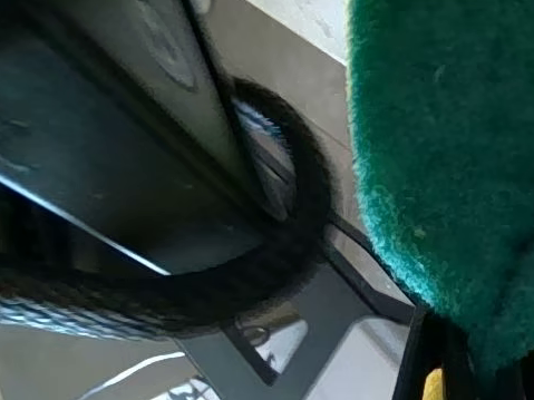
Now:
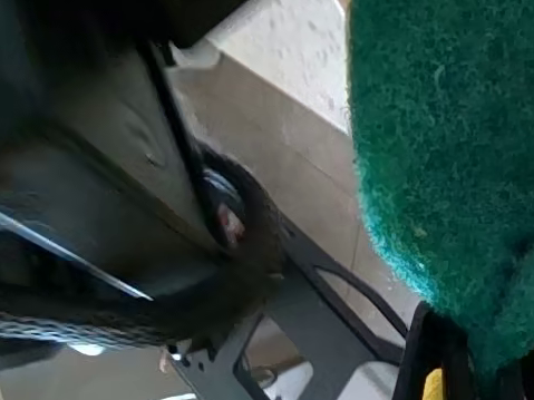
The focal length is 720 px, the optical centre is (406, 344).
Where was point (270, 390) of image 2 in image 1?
[262, 348]
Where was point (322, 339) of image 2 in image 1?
[318, 295]
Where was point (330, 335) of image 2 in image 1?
[326, 291]
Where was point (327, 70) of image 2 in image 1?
out of view
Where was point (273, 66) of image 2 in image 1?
out of view
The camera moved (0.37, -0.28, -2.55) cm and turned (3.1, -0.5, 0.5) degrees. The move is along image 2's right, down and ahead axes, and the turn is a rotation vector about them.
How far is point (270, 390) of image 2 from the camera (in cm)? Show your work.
Same point in image 1: (262, 348)
Lens distortion: small
Without the rotation = (262, 348) rotated by (-3.1, 0.5, -0.5) degrees = (268, 388)
Parallax in x = 268 - 270 = -2 px, too small to triangulate
Estimated depth ~ 46.8 cm
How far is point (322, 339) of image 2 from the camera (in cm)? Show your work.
Same point in image 1: (318, 295)
Lens distortion: small
Without the rotation = (318, 295) rotated by (-3.1, 0.5, -0.5) degrees = (324, 335)
Parallax in y = 335 - 339 = -4 px, too small to triangulate
Estimated depth ~ 43.1 cm
